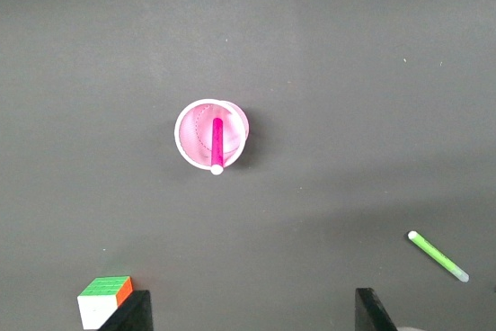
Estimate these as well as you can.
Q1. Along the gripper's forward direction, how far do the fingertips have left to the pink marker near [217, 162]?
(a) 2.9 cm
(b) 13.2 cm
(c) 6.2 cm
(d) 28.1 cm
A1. (d)

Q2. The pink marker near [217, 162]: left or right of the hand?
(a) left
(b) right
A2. (a)

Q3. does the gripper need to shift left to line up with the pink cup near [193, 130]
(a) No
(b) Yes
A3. (b)

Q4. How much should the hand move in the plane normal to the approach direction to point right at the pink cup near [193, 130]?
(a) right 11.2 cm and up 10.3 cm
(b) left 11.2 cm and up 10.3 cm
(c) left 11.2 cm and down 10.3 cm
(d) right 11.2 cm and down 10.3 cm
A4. (b)

